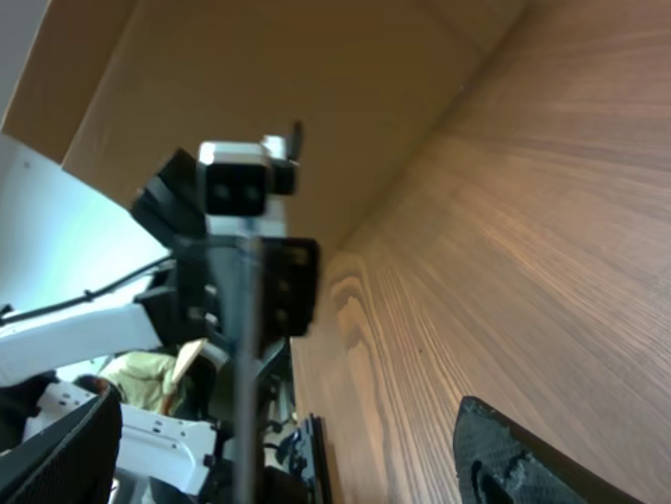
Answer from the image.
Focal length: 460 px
Seen from the camera, of the surface at [276, 192] and the surface at [53, 224] the further one is the surface at [53, 224].
The surface at [220, 284] lies at roughly twenty-seven centimetres from the camera.
Judging by eye, the surface at [420, 192] is eighty-two centimetres from the camera.
The depth at the surface at [127, 338] is thirty-nine centimetres.
The surface at [220, 284] and the surface at [615, 409] sit about thirty centimetres from each other.
The photo places the surface at [615, 409] at a depth of thirty-five centimetres.
The camera sees the surface at [98, 90] at a depth of eighty-five centimetres.
The segment joining the surface at [420, 192] and the surface at [127, 338] has a length of fifty-seven centimetres.
